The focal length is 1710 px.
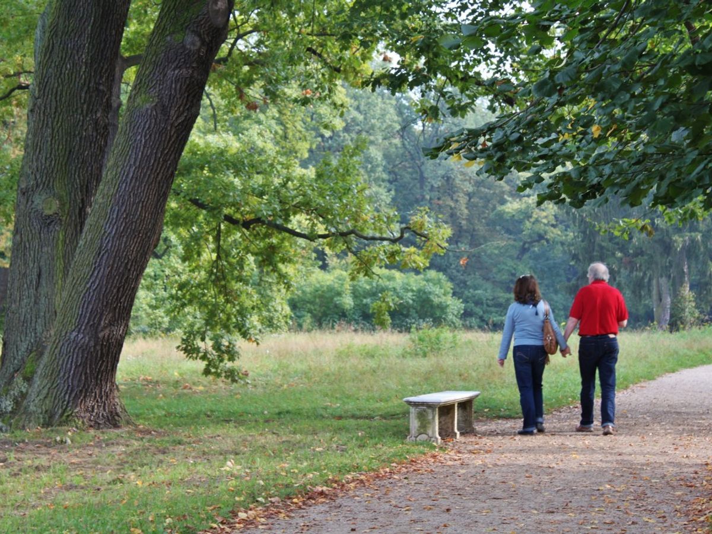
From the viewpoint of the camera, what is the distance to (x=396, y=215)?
31.5m

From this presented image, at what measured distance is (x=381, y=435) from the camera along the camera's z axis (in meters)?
20.0

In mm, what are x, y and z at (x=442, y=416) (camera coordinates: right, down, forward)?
(1024, 1778, 20281)

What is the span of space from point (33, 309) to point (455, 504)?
29.7 feet

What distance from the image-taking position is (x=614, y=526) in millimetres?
11180

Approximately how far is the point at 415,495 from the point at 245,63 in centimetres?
1846

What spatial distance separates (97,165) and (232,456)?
5699 millimetres

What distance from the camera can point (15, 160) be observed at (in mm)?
31609

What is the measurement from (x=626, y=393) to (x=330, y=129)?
10.4 metres

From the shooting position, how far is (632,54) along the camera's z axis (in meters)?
8.14

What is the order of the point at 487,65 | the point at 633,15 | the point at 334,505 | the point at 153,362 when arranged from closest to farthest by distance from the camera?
the point at 633,15, the point at 334,505, the point at 487,65, the point at 153,362

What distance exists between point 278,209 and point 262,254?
260 centimetres

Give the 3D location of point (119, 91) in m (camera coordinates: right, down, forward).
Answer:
(-3.23, -2.39, 23.33)

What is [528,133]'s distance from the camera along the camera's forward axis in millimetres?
10117

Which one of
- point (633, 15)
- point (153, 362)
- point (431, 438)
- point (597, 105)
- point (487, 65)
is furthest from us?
point (153, 362)

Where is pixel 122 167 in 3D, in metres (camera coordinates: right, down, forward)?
(-2.58, -1.10, 18.89)

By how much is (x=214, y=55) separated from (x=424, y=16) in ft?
12.5

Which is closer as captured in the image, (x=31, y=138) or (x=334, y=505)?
(x=334, y=505)

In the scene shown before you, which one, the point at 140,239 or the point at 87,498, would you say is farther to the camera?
the point at 140,239

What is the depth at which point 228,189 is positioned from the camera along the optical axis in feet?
94.4

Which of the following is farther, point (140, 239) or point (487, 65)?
point (487, 65)

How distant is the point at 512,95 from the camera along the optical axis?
41.3 ft

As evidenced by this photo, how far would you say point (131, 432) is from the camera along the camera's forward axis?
19.4m
